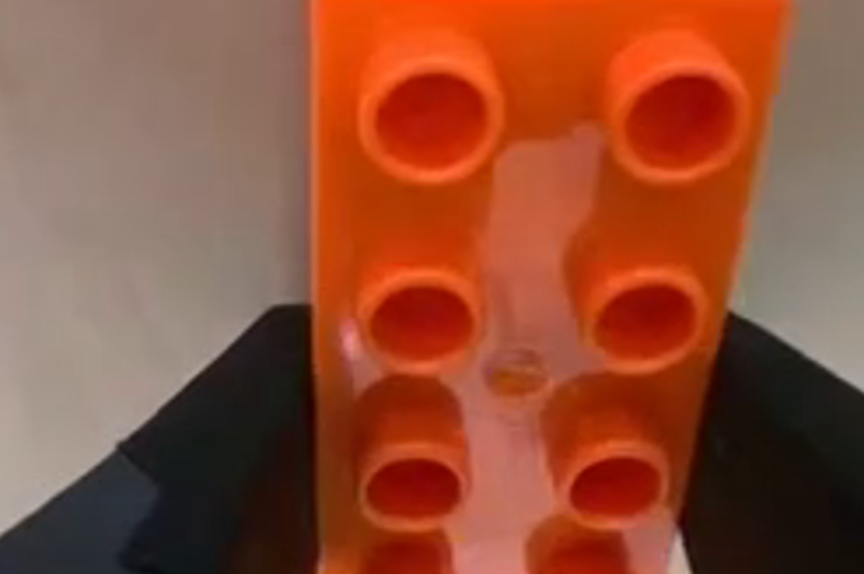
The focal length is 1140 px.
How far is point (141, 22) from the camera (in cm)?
10.3
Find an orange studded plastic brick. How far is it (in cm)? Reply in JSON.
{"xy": [529, 292], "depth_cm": 8.9}
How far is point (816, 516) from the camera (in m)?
0.072
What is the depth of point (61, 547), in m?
0.063
